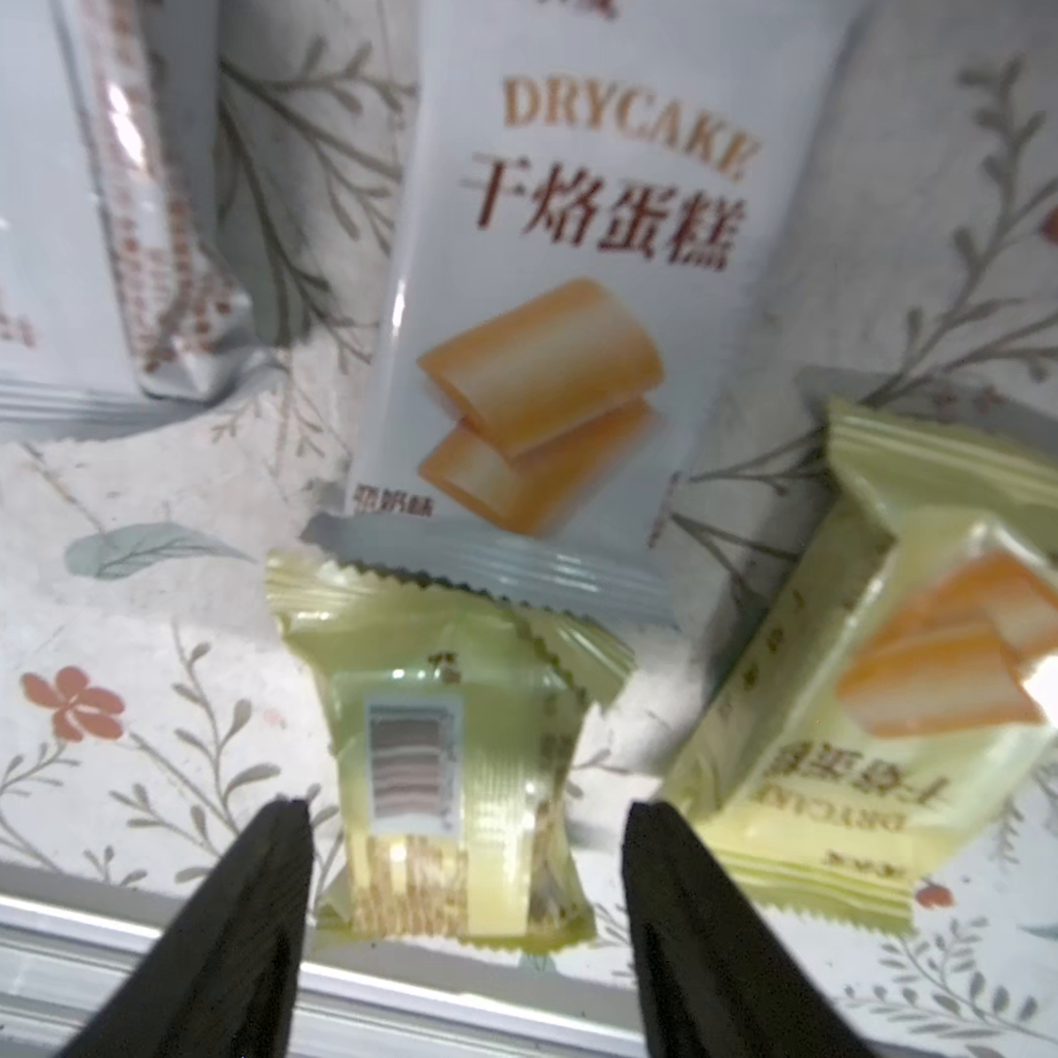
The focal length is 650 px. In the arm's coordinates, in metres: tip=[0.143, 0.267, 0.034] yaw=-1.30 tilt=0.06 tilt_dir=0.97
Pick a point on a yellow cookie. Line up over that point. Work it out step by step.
Yellow cookie: at (447, 700)
Where the gripper would land: (480, 802)
Gap right in the picture ~ -0.004 m
Gap up in the picture ~ 0.019 m
Picture right, in the arm's axes = (cos(yaw), sin(yaw)) = (cos(-1.30), sin(-1.30)) = (0.267, -0.964)
Picture up, in the arm's axes = (-sin(yaw), cos(yaw)) = (0.964, 0.267)
Move = gap right * picture right + gap up * picture up = -0.004 * (0.267, -0.964) + 0.019 * (0.964, 0.267) = (0.017, 0.009) m
Target = tip + move = (0.143, 0.267) + (0.017, 0.009) = (0.160, 0.276) m
Distance to move = sqrt(0.017**2 + 0.009**2) = 0.019 m
Lined up already (within 0.02 m)? 0.019 < 0.02, so yes
